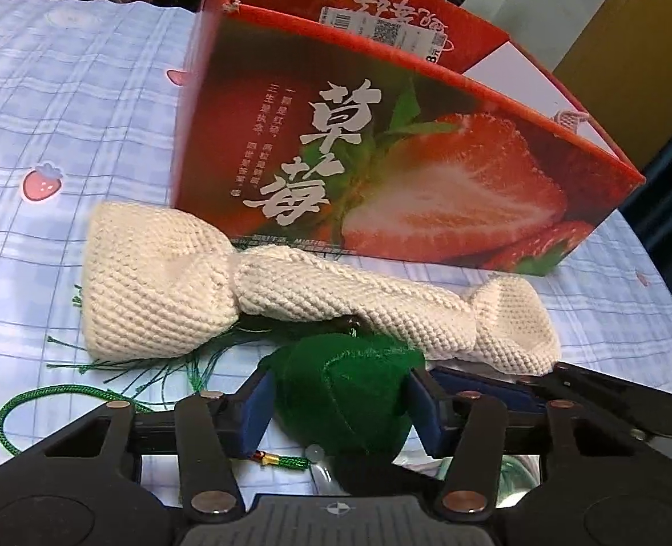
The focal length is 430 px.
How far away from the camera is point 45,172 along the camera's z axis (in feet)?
0.669

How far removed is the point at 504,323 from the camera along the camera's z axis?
258 millimetres

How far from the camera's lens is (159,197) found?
229 mm

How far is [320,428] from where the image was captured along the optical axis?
14.7 cm

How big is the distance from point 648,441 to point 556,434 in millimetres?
106

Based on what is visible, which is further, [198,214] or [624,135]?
[624,135]

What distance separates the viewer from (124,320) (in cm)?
14.5

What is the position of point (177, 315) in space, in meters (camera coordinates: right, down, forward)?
(-0.061, 0.016, 0.155)

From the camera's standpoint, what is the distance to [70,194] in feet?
0.668

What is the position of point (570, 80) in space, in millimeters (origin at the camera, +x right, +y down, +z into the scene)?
(447, -369, 665)

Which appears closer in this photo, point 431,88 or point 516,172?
point 431,88

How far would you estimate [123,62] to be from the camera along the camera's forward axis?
0.295 metres

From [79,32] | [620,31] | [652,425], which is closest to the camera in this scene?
[652,425]

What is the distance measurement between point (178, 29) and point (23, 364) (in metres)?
0.365

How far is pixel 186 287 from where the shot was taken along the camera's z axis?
6.30 inches

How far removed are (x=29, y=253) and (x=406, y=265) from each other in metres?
0.225

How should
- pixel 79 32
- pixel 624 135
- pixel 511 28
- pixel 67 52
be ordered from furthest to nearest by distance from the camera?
pixel 511 28 > pixel 624 135 > pixel 79 32 > pixel 67 52

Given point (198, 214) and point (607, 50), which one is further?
point (607, 50)

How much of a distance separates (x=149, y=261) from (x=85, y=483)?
0.364 ft

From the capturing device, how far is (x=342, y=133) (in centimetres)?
18.1

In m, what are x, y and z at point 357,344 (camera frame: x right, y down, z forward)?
(0.007, 0.025, 0.150)

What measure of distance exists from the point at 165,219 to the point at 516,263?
0.256 m
